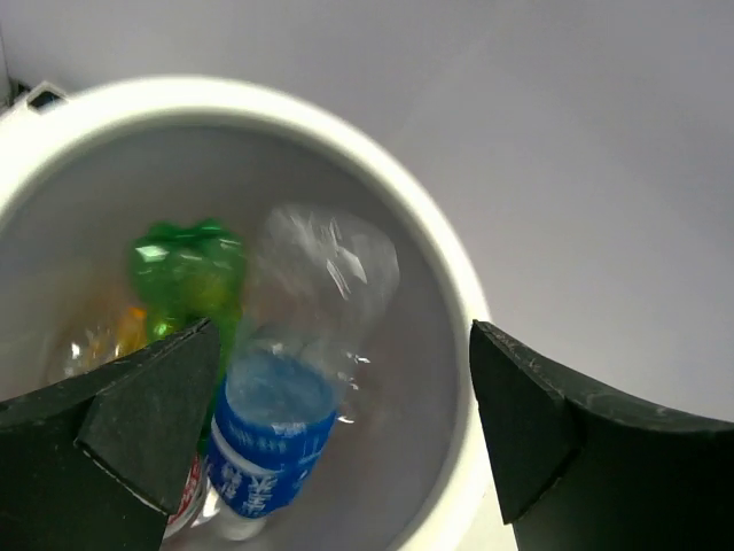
Prompt: Do you know how far the fingertips are from the bin at column 445, row 266?
Response: About 13.7 cm.

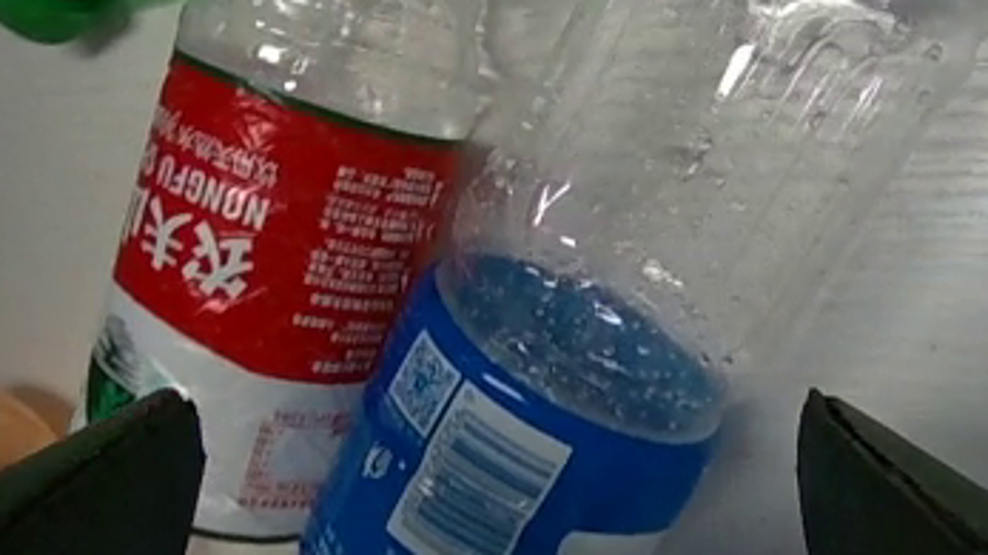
Prompt: Do you know how far the fingertips are from the red-label bottle at column 303, row 254?
Response: About 7.6 cm.

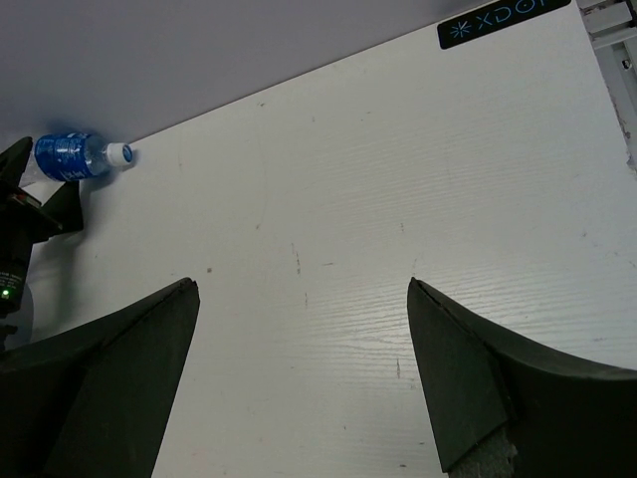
Prompt: Do you know how far the fingertips are from the black label strip at column 503, row 20?
Response: About 35.3 cm.

